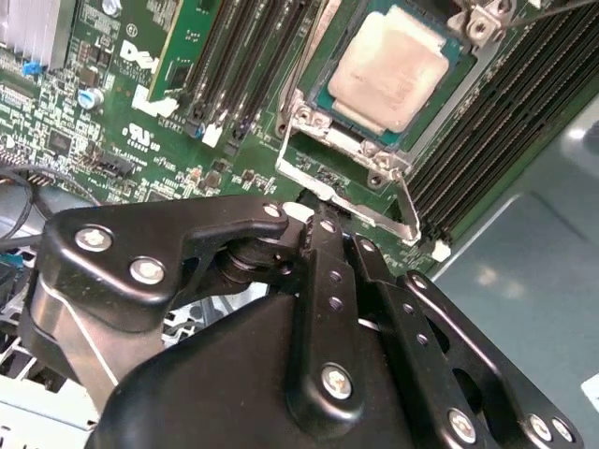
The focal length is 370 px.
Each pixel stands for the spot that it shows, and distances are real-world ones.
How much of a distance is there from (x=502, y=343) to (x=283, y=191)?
0.129 metres

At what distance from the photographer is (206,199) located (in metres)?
0.103

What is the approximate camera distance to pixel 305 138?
19.0 centimetres

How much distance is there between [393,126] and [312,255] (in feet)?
0.339

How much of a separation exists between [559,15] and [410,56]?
0.064m

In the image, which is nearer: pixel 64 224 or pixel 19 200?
pixel 64 224

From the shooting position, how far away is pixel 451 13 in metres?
0.155

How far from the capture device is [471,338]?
10.3 cm

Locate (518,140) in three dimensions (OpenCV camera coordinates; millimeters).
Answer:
(109, -40, 181)

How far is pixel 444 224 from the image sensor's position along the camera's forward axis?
0.676ft

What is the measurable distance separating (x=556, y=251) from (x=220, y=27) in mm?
174

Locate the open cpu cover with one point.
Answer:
(351, 200)

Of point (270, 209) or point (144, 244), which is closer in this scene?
point (144, 244)

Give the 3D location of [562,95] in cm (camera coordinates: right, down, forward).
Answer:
(12.2, -5.9, 16.9)

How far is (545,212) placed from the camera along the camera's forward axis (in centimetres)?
17.1

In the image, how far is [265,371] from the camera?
0.213 feet

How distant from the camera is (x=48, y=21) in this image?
6.25 inches

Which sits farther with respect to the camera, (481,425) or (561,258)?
(561,258)
